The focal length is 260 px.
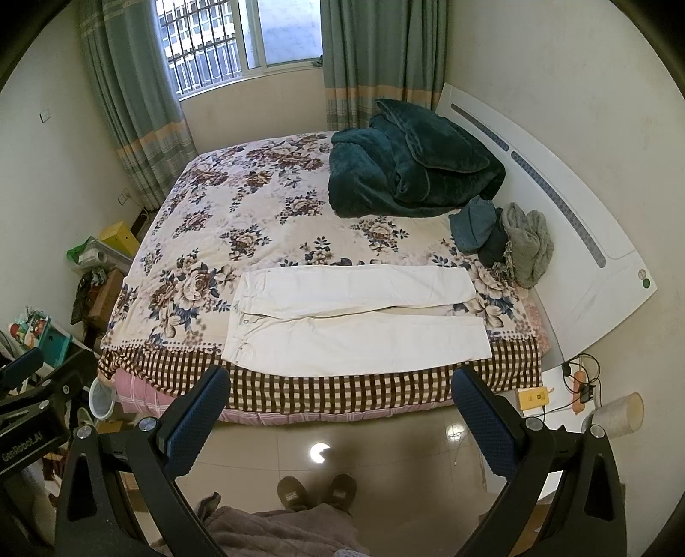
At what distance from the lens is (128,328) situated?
854 millimetres

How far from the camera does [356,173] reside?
1.085 m

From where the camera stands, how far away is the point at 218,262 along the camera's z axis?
1023 millimetres

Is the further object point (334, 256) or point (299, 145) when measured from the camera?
point (299, 145)

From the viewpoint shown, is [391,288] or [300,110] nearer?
[391,288]

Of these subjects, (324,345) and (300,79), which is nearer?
(324,345)

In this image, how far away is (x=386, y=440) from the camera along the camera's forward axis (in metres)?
1.057

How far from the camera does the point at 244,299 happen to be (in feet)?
3.011

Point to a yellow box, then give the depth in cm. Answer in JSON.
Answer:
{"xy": [533, 399], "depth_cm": 76.8}

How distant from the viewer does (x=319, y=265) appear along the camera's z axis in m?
1.008

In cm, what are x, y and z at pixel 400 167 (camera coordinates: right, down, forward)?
(26.6, -53.0, 105.8)

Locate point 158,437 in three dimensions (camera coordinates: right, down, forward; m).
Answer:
(-0.077, 0.063, 0.079)

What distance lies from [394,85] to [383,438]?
87.17 inches

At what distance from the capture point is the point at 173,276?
99.2 centimetres

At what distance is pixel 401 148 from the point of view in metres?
1.086

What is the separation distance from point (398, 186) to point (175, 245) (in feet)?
3.543

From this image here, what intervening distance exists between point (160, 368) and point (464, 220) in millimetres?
1351

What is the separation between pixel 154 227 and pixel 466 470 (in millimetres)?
2059
